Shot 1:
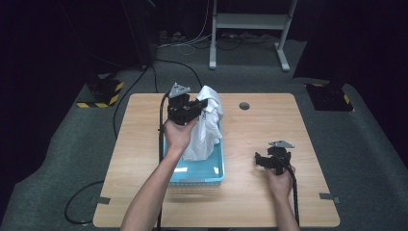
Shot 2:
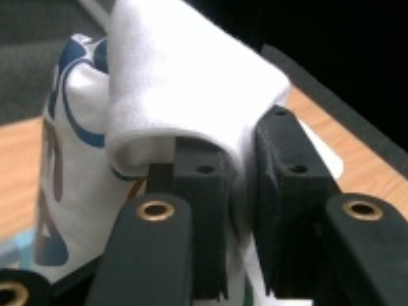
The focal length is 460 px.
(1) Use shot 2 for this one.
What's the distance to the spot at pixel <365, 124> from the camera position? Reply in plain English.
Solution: That's 1523 mm.
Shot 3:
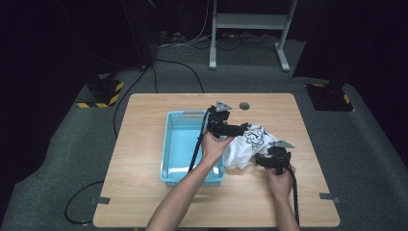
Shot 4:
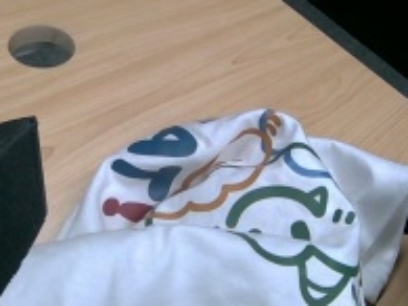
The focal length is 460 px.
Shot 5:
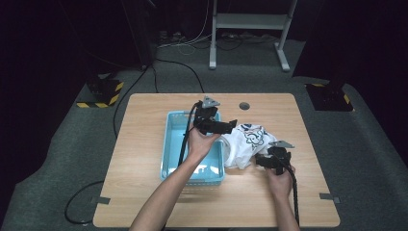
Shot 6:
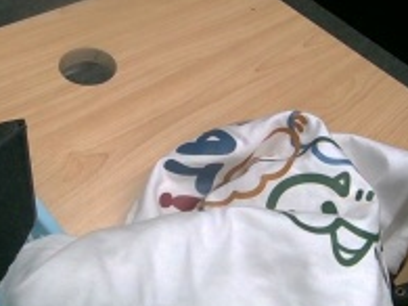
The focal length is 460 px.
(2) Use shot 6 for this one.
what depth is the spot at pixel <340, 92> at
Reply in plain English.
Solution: Looks like 438 mm.
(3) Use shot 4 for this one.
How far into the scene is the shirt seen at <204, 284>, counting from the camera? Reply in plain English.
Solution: 172 mm, roughly.
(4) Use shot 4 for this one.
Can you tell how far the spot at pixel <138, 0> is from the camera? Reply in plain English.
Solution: Looks like 407 mm.
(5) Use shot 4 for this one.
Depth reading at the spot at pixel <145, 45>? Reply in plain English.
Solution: Maybe 374 mm.
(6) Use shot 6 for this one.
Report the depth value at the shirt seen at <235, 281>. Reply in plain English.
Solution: Roughly 212 mm.
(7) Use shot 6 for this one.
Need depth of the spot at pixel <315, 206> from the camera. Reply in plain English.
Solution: It's roughly 252 mm from the lens.
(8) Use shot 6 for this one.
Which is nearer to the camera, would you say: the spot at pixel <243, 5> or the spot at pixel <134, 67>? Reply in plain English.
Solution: The spot at pixel <134, 67>, it seems.
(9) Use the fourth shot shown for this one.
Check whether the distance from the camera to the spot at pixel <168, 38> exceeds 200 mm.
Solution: yes
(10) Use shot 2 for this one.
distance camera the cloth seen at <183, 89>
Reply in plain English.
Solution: Maybe 98 mm.
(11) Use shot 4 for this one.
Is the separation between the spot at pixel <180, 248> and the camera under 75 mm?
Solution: no
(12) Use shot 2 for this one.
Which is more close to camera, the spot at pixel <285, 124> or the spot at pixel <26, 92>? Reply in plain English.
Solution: That's the spot at pixel <285, 124>.
